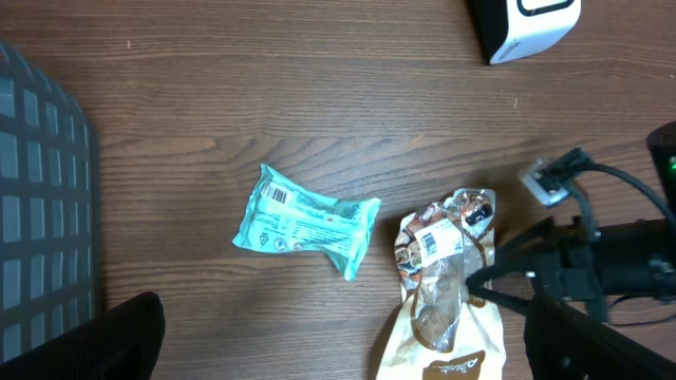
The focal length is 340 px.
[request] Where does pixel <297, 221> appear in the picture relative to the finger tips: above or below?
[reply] above
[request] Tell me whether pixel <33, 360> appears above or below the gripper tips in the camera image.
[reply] below
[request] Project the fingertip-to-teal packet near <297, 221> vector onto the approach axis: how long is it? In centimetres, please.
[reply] 21.0
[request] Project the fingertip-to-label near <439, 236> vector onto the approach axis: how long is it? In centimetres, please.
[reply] 21.4
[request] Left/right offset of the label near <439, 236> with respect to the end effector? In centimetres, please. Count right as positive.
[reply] 9.9
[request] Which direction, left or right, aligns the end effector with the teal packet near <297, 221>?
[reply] left
